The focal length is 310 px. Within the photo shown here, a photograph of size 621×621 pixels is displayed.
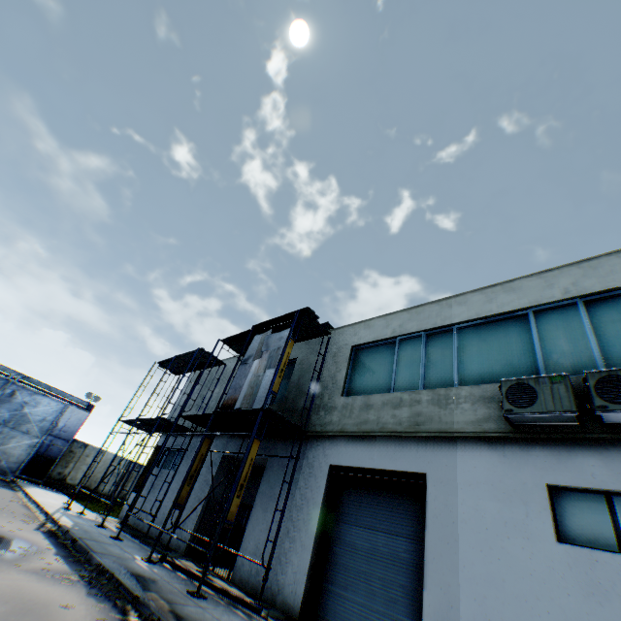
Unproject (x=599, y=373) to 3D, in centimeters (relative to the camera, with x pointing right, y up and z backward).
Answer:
(610, -132, -656)

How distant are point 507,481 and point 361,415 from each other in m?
4.63

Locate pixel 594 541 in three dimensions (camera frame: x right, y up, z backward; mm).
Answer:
(5417, -4417, -5926)

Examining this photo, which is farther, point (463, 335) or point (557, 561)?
point (463, 335)

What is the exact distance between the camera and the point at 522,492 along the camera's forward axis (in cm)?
693

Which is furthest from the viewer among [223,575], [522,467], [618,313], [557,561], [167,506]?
[167,506]

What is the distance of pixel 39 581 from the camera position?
19.3 ft

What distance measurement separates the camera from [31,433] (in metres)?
23.0

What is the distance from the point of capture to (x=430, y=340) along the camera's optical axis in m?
11.1

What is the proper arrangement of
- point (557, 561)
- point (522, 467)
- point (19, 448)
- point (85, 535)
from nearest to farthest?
1. point (557, 561)
2. point (522, 467)
3. point (85, 535)
4. point (19, 448)

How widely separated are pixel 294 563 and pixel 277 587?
0.84 meters

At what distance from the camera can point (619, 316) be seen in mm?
7746

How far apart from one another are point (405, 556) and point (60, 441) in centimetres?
2715

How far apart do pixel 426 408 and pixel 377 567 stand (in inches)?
171

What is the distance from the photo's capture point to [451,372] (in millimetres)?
9852

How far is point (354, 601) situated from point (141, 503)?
580 inches

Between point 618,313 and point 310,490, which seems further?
point 310,490

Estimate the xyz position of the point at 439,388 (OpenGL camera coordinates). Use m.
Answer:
(3.96, -2.41, -9.56)

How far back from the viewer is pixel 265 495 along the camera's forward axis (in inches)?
466

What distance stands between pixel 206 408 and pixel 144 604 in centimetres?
1212

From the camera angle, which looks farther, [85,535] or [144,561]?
[85,535]

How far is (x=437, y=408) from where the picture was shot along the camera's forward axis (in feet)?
30.3

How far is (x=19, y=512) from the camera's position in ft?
38.2
